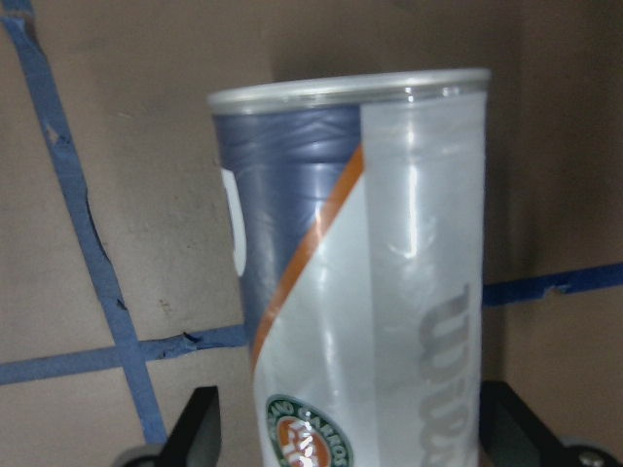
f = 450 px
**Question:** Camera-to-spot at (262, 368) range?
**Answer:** 129 millimeters

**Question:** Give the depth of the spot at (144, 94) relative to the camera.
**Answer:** 162 millimeters

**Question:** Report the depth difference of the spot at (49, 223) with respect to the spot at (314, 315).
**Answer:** 61 millimeters

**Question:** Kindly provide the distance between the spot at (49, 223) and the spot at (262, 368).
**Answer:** 109 millimeters

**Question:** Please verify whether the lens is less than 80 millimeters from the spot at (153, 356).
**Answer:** no

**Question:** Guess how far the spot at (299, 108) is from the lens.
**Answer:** 104 millimeters

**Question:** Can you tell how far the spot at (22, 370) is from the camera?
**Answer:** 193 millimeters

